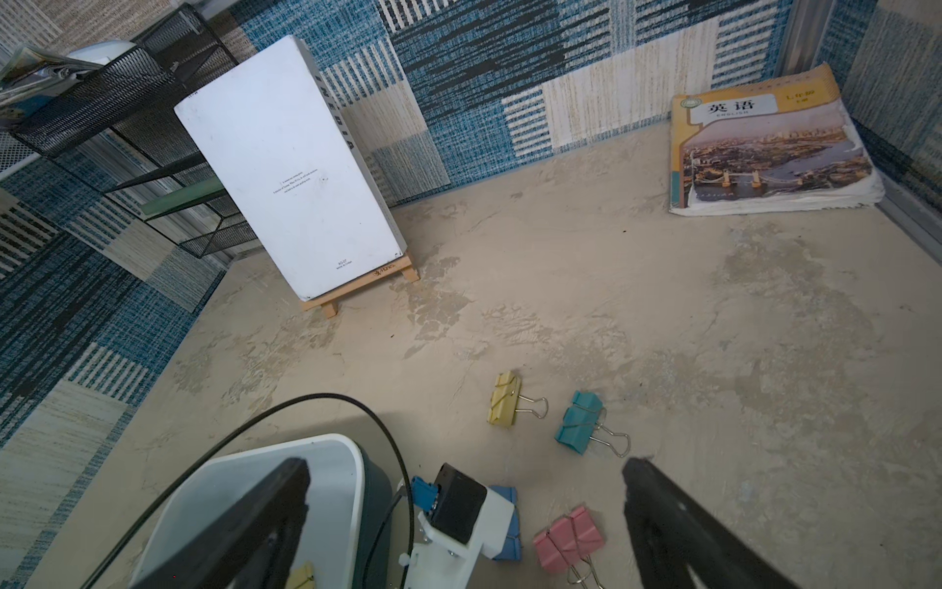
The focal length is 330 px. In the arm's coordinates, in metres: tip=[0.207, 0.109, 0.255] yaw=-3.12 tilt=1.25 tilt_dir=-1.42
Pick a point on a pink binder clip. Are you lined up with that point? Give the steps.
Pink binder clip: pixel (564, 545)
Where the gripper would land, going straight down: (577, 576)
Error right in the picture: about -0.005 m
Error up in the picture: about 0.018 m
Picture right, in the arm's axes = (cos(yaw), sin(yaw)) = (cos(-3.12), sin(-3.12)) = (-1.000, -0.022)
Picture up, in the arm's axes = (-sin(yaw), cos(yaw)) = (0.022, -1.000)
Move = error right * picture right + error up * picture up = -0.005 * (-1.000, -0.022) + 0.018 * (0.022, -1.000) = (0.005, -0.018) m
Target = tip + move = (0.207, 0.109) + (0.005, -0.018) = (0.212, 0.091) m
Length of the move = sqrt(0.005^2 + (-0.018)^2) = 0.019 m
Lined up (within 0.02 m)? 0.019 < 0.02, so yes
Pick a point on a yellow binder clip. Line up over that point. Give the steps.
Yellow binder clip: pixel (505, 395)
Where the gripper would land, going straight down: (577, 576)
Error right in the picture: about -0.041 m
Error up in the picture: about 0.141 m
Picture right, in the arm's axes = (cos(yaw), sin(yaw)) = (cos(-3.12), sin(-3.12)) = (-1.000, -0.022)
Picture up, in the arm's axes = (-sin(yaw), cos(yaw)) = (0.022, -1.000)
Move = error right * picture right + error up * picture up = -0.041 * (-1.000, -0.022) + 0.141 * (0.022, -1.000) = (0.044, -0.140) m
Target = tip + move = (0.207, 0.109) + (0.044, -0.140) = (0.251, -0.031) m
Length of the move = sqrt(0.044^2 + (-0.140)^2) = 0.147 m
Lined up before the move (within 0.02 m)? 0.147 >= 0.02, so no
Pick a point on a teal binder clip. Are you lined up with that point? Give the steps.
Teal binder clip: pixel (584, 418)
Where the gripper would land, going straight down: (577, 576)
Error right in the picture: about 0.032 m
Error up in the picture: about 0.107 m
Picture right, in the arm's axes = (cos(yaw), sin(yaw)) = (cos(-3.12), sin(-3.12)) = (-1.000, -0.022)
Picture up, in the arm's axes = (-sin(yaw), cos(yaw)) = (0.022, -1.000)
Move = error right * picture right + error up * picture up = 0.032 * (-1.000, -0.022) + 0.107 * (0.022, -1.000) = (-0.030, -0.108) m
Target = tip + move = (0.207, 0.109) + (-0.030, -0.108) = (0.177, 0.001) m
Length of the move = sqrt((-0.030)^2 + (-0.108)^2) = 0.112 m
Lined up (within 0.02 m)? 0.112 >= 0.02, so no
